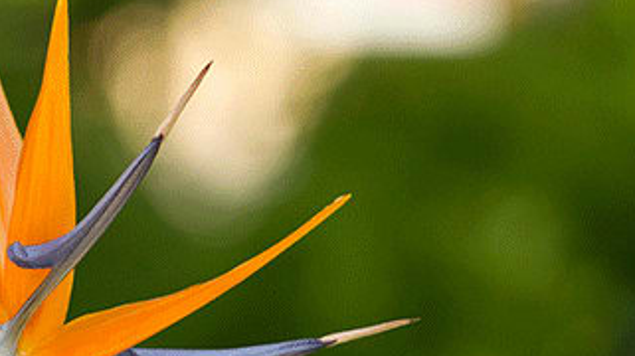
depth of the pointed petal tip seen at (366, 331)
I need it in centimetres.
=> Its depth is about 39.6 cm.
Tell me the actual length of the pointed petal tip seen at (366, 331). I need it in centimetres.
=> 2.1 cm or so.
